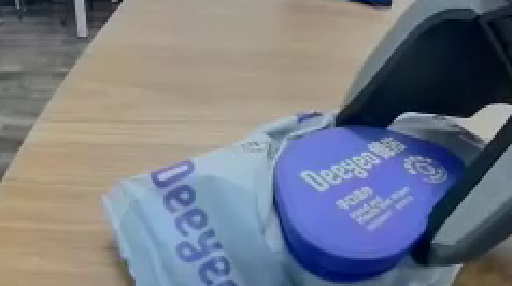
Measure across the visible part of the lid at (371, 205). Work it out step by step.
Physical span: about 6.5 cm
Opposite edges: (284, 151), (419, 236)
Span in pixels = sqrt((419 - 284)^2 + (236 - 151)^2) = 160 px
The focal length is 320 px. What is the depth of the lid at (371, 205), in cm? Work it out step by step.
Depth = focal length * physical span / span in pixels = 320 * 6.5 / 160 = 13.0 cm
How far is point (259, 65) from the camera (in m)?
0.28
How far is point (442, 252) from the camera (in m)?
0.10
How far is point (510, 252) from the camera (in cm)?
15.1
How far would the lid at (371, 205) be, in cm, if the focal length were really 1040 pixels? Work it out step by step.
Depth = focal length * physical span / span in pixels = 1040 * 6.5 / 160 = 42.2 cm
